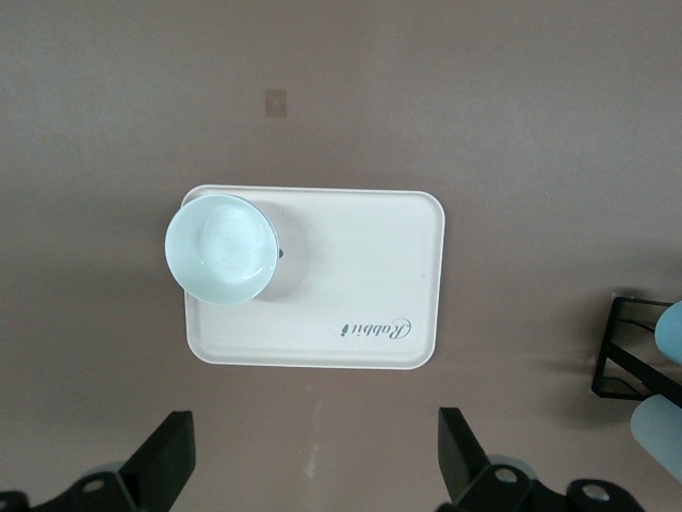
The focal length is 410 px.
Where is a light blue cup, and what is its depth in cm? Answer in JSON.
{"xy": [221, 240], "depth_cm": 47.0}
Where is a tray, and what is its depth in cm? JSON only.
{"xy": [348, 301], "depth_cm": 50.7}
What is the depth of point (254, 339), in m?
0.517
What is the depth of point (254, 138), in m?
0.468
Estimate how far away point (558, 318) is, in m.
0.513
